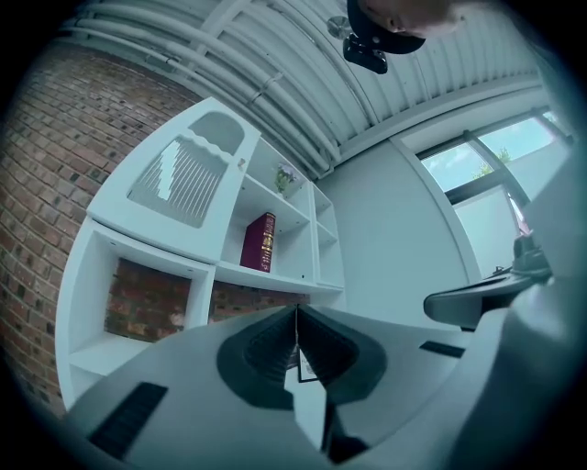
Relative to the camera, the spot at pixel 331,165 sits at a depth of 142 centimeters.
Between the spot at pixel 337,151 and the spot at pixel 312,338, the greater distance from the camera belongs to the spot at pixel 337,151.
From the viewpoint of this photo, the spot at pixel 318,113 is 120 centimeters away.
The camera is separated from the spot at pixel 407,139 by 105 centimeters.
